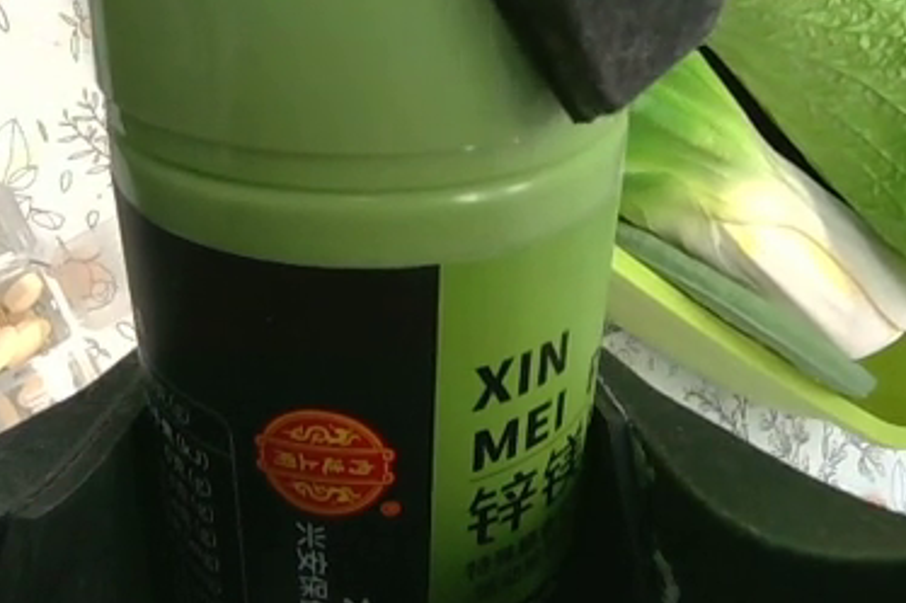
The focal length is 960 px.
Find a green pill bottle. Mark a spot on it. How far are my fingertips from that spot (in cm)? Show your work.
Where the fingertips would meet: at (374, 334), depth ≈ 14.9 cm
Green pill bottle: at (337, 349), depth ≈ 7.9 cm
Forward = object depth - fingertip depth = 7.9 - 14.9 = -7.0 cm
Right of the fingertips ≈ -0.2 cm
Down from the fingertips ≈ -0.8 cm
Straight-line distance = √(forward² + right² + down²) = √((-7.0)² + (-0.2)² + (-0.8)²) = 7.0 cm
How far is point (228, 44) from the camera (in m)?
0.068
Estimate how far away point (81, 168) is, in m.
0.323
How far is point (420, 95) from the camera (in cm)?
6.8
